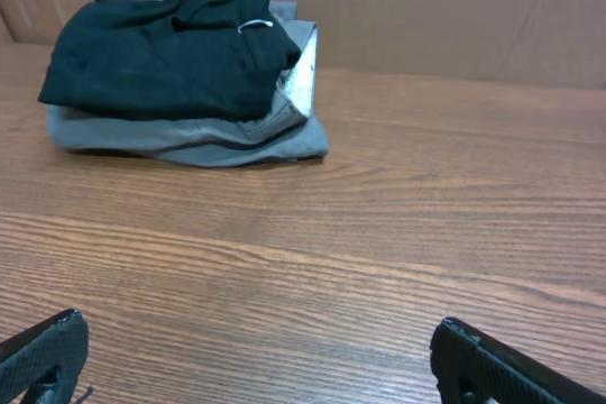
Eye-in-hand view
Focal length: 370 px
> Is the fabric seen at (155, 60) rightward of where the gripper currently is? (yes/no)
No.
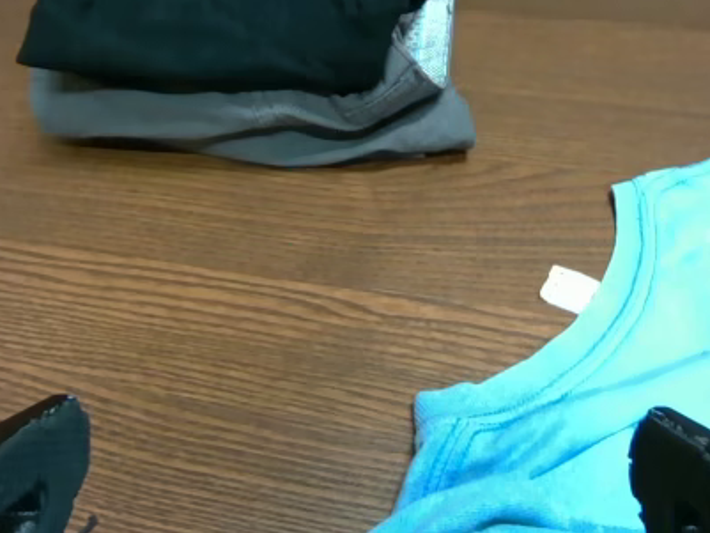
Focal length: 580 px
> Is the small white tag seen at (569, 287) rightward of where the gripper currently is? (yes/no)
Yes.
